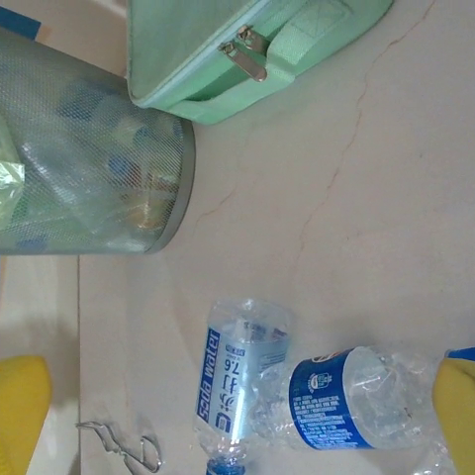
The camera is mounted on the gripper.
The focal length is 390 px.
[request] Direction in the image for moving the mint-green case located at x=206, y=58 to the blue-capped bottle located at x=248, y=331? Answer up or down.
[reply] down
[request] Can you say whether moving the gripper left would take it away from the mint-green case located at x=206, y=58? Return a boolean.
[reply] false
